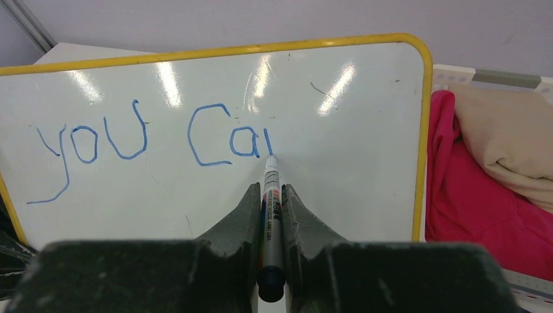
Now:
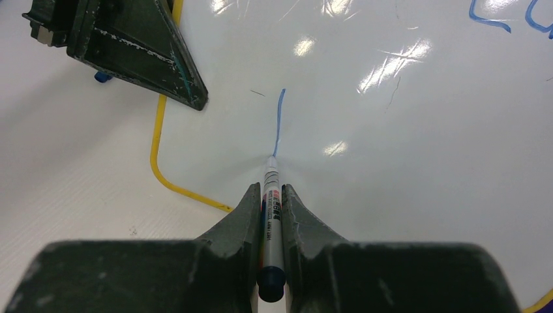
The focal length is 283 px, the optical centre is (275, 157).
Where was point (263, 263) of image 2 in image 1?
on the gripper
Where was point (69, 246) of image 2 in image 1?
on the gripper
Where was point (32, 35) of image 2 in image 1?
out of view
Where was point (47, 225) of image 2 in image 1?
out of view
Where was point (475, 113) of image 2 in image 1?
hidden
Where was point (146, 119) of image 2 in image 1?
hidden
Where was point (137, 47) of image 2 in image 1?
moved
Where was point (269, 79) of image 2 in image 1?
hidden
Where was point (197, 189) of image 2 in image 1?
out of view
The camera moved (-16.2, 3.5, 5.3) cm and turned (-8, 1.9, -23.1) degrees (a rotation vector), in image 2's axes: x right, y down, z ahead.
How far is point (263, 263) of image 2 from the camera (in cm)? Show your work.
Same point in image 1: it moves with the camera, so can't triangulate
Depth by eye ≈ 9.1 cm
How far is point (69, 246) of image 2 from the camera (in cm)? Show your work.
Same point in image 1: it moves with the camera, so can't triangulate
Depth by eye ≈ 3.4 cm
